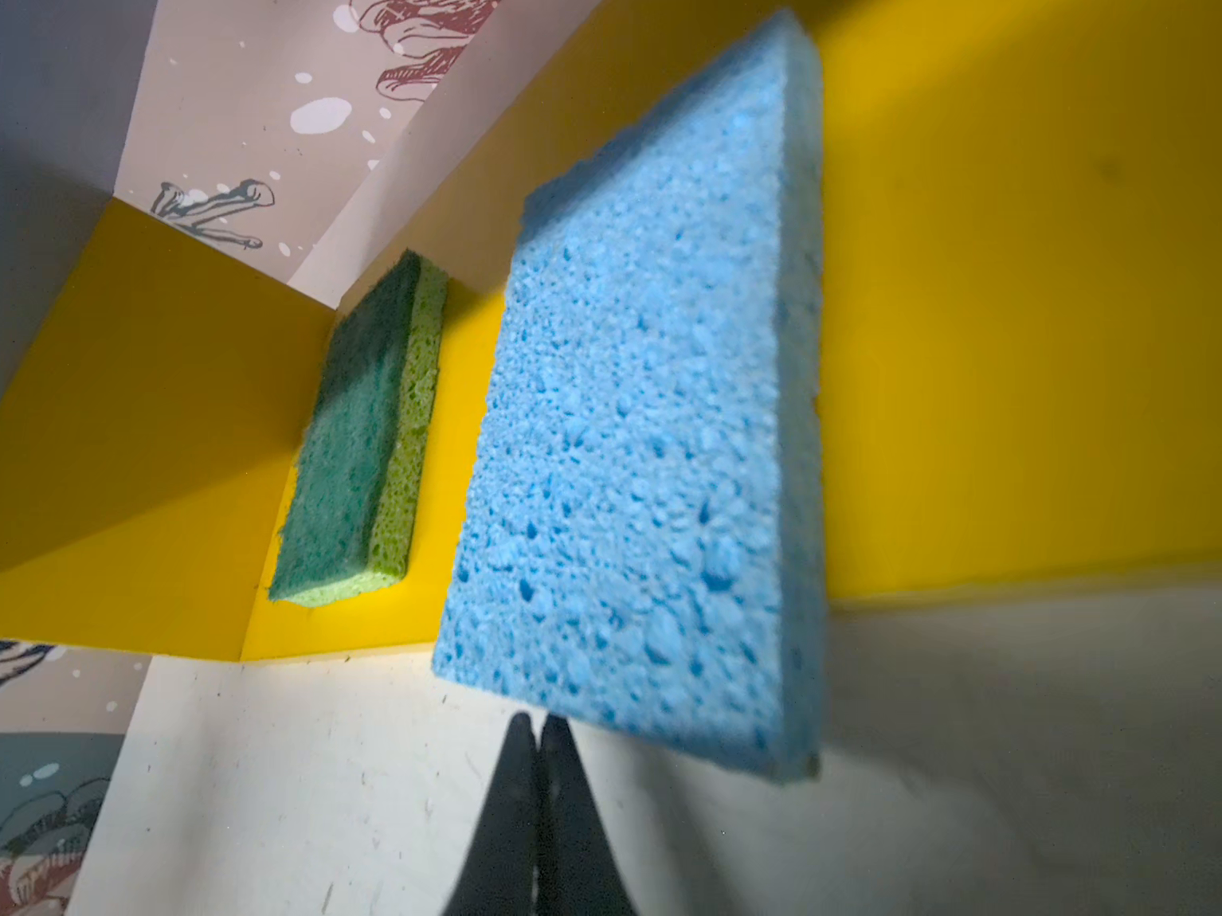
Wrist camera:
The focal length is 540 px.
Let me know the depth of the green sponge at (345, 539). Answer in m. 0.160 m, roughly.
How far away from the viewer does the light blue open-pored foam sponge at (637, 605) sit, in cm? The light blue open-pored foam sponge at (637, 605) sits about 8.2 cm away.
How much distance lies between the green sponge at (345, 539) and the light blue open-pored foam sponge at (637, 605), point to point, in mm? Roughly 107 mm.
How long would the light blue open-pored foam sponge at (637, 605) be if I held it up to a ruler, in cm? 11.9 cm, roughly.
